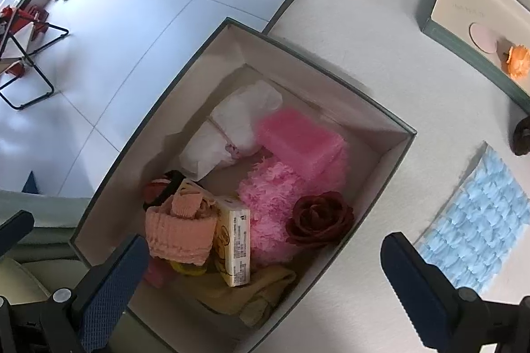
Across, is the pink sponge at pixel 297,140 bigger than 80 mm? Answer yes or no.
no
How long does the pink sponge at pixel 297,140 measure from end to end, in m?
It's about 0.072 m long.
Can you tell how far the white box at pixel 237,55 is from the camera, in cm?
Depth: 30.0 cm.
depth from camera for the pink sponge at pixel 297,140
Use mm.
I'd estimate 233 mm.
